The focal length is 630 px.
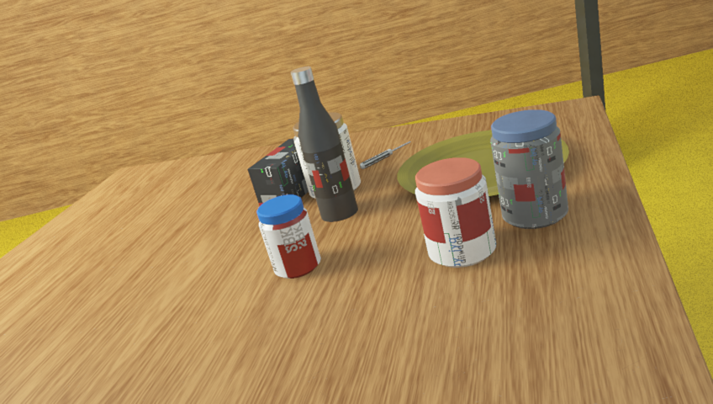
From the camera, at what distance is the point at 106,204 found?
1292 mm

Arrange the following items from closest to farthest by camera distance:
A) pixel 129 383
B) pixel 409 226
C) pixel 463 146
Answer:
pixel 129 383 < pixel 409 226 < pixel 463 146

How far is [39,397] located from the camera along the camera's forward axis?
72.3 centimetres

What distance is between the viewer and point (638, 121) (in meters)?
2.609

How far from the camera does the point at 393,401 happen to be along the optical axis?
1.915 feet

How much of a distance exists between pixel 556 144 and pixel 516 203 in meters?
0.087

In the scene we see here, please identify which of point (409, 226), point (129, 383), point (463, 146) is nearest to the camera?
point (129, 383)

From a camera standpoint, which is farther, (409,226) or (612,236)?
(409,226)

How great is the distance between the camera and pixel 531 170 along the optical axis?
765 mm

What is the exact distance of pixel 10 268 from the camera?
3.595 feet

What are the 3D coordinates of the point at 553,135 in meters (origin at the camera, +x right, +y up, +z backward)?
(0.238, 0.080, -0.761)

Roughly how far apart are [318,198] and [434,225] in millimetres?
262

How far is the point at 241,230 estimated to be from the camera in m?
1.016

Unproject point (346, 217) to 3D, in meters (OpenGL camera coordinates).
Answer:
(-0.015, -0.024, -0.962)

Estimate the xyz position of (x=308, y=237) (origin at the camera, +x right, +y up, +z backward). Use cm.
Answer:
(-6.2, -4.7, -82.2)

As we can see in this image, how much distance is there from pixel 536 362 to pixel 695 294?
3.888ft

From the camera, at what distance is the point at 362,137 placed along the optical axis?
1.295 m

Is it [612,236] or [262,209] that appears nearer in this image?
[612,236]

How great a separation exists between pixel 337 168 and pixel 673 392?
1.787 feet

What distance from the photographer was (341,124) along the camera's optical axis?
1013 mm

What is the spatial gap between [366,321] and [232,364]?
0.155m

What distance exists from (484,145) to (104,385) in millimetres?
695
